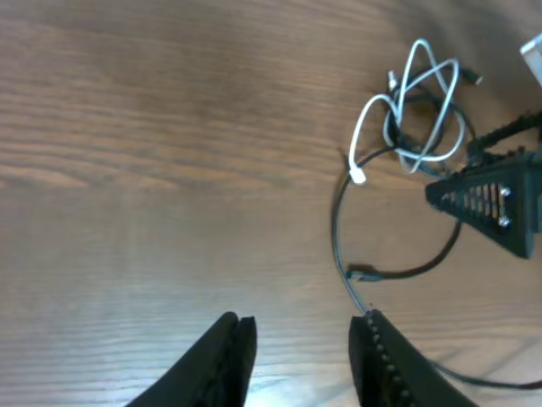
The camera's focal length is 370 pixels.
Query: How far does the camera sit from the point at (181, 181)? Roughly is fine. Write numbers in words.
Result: three hundred forty-two millimetres
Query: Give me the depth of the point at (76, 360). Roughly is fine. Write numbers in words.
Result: three hundred nine millimetres
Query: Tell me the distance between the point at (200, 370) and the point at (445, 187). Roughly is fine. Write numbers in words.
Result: two hundred thirty-five millimetres
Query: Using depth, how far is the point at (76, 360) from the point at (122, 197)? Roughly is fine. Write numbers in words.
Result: one hundred thirty-seven millimetres
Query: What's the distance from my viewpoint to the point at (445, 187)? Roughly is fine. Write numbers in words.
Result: two hundred fifty-two millimetres
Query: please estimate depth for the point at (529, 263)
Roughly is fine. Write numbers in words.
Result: four hundred sixteen millimetres
